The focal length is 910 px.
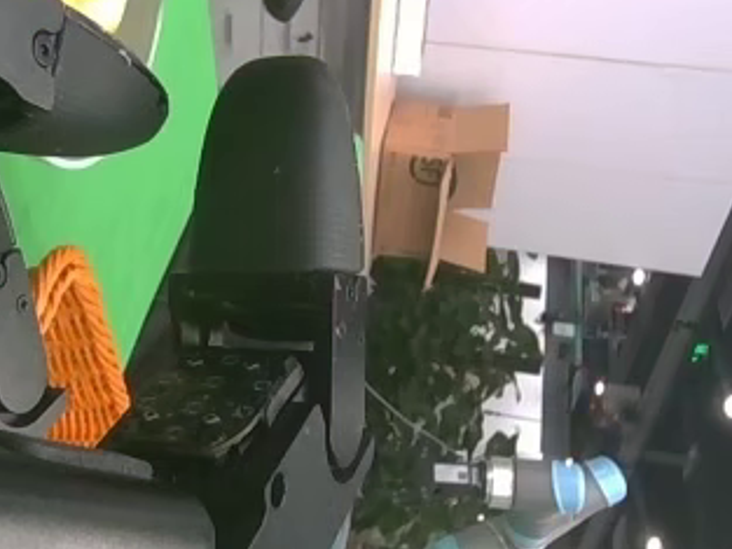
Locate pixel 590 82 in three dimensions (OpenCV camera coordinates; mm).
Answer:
(568, -493, 2464)

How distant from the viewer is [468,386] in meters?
3.91

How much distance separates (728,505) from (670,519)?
466mm

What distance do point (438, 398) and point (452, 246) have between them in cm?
163.1

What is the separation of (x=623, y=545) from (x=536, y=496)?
4.66m

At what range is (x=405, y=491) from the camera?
3634 millimetres

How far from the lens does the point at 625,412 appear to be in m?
5.43

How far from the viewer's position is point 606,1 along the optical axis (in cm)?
234.8

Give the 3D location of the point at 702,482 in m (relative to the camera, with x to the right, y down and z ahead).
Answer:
(1.794, 1.129, 5.175)

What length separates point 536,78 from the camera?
2.47 m

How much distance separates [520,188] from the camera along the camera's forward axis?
265.5 centimetres

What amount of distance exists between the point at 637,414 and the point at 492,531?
4118 millimetres

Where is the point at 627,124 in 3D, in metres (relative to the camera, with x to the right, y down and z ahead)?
(0.676, -0.391, 2.519)

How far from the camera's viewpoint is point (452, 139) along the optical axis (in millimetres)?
2370

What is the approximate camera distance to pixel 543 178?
2.63m

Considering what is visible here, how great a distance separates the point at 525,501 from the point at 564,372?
4.32m

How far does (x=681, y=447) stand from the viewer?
542.3 centimetres

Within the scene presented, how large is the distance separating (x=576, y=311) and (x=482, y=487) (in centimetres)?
432.4
